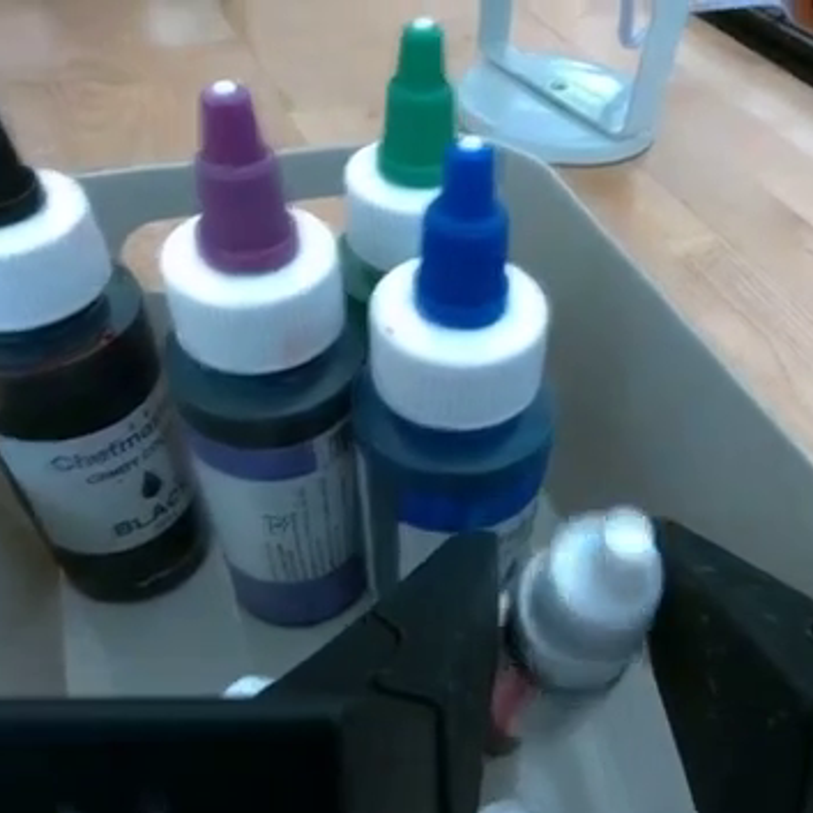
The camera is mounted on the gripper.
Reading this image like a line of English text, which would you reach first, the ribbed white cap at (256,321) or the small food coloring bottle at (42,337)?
the small food coloring bottle
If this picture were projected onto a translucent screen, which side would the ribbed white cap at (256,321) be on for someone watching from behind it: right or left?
right
